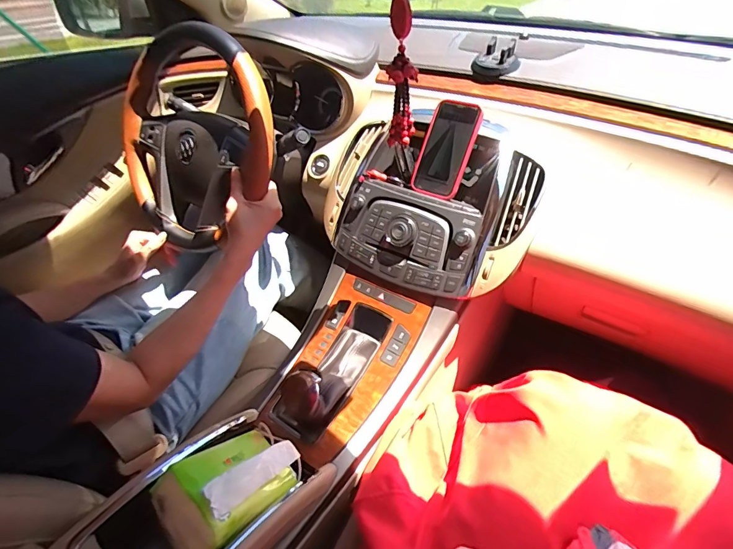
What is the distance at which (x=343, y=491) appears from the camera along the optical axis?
1.936 ft

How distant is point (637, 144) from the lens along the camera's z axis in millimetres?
606

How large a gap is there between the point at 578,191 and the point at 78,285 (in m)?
0.870

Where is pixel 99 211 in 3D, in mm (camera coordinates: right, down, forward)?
(-610, -144, 949)

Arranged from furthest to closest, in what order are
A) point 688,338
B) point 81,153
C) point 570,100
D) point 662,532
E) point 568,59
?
point 81,153 > point 568,59 > point 570,100 > point 688,338 > point 662,532

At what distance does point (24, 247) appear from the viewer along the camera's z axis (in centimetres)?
84.5

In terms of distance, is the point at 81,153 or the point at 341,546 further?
the point at 81,153

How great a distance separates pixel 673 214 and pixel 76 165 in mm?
1092

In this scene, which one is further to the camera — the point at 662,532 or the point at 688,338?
the point at 688,338

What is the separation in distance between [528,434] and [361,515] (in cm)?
22.3

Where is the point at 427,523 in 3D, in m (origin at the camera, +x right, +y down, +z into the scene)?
(0.070, 0.288, 0.479)

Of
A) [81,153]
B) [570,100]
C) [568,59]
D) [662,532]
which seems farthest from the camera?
[81,153]

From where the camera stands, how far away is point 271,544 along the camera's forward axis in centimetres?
48.2

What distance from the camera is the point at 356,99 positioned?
0.790 m

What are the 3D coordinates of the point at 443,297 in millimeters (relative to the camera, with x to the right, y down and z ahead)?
(123, 36, 664)

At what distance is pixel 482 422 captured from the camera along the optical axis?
0.550 meters

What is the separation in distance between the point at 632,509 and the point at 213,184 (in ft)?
2.354

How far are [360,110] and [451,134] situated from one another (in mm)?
217

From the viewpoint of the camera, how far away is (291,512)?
19.79 inches

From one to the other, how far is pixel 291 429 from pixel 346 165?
477mm

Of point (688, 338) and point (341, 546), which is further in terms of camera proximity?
point (688, 338)

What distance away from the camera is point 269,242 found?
2.898 feet

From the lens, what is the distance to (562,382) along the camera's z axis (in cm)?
49.3
